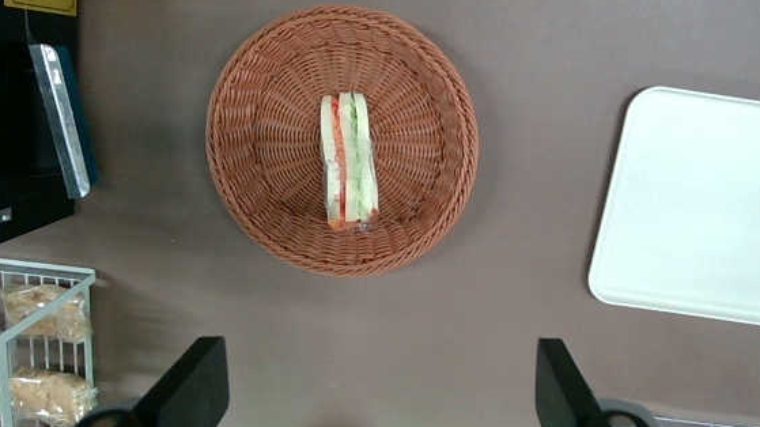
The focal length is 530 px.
Would a photo of the sandwich taken from the same distance as one of the basket seen at (258, 104) show it smaller? Answer: yes
Suppose a robot drags the basket seen at (258, 104) a little to the left. Relative to the image, is that away from the centre or toward the centre? Answer: away from the centre
If someone wrote a minus sign in front of their answer for the length of the sandwich minus the length of the basket seen at (258, 104), did they err? Answer: no
